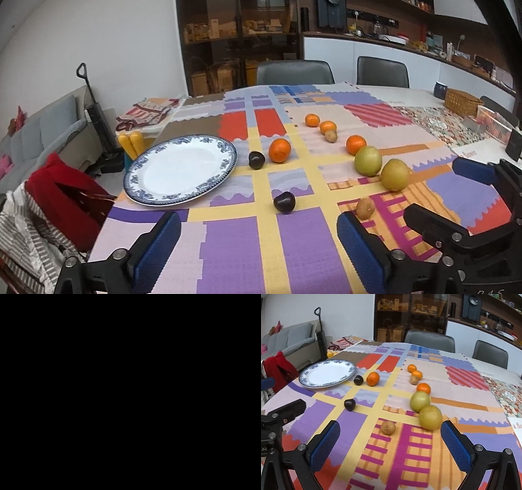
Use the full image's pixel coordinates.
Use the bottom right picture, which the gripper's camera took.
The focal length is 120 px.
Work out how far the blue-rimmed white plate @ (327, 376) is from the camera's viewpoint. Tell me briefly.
Roughly 15.4 inches from the viewpoint.
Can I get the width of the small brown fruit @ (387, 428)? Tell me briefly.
About 1.1 inches.
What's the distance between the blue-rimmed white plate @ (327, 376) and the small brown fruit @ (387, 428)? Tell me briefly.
Around 11.8 inches.
